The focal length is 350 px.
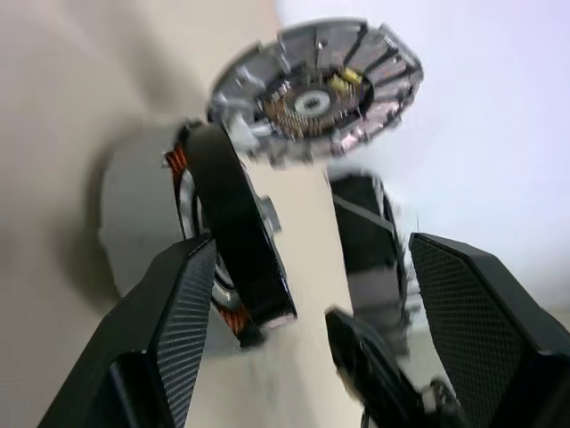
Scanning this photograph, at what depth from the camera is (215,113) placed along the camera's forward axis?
164 mm

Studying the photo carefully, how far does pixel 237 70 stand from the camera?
0.143 metres

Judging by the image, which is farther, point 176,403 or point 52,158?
point 52,158

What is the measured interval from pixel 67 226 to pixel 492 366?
0.390 ft

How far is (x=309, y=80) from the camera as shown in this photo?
0.498 ft

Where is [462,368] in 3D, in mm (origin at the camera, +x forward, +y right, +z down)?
(75, 39, 34)

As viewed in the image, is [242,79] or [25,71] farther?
[242,79]

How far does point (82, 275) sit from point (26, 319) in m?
0.022

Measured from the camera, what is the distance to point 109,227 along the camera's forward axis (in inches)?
4.81

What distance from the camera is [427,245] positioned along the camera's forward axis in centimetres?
9.5

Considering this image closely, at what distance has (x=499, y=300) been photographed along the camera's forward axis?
0.214 ft

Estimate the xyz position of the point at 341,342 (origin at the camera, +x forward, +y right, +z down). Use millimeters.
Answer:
(205, 34, 75)

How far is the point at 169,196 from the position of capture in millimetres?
127

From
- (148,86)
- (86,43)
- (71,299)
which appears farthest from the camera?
(148,86)

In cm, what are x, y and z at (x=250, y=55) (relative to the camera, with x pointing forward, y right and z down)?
(13.7, -1.3, -6.2)

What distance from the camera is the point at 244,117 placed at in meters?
0.170

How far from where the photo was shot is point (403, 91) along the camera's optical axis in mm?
156

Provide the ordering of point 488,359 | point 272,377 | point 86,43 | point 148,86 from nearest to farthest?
point 488,359 < point 86,43 < point 148,86 < point 272,377

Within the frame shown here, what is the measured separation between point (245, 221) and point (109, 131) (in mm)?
76

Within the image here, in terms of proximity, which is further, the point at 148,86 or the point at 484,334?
the point at 148,86

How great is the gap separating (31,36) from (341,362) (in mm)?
209

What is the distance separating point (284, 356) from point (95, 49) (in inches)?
9.38

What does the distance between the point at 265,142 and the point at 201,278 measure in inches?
4.58
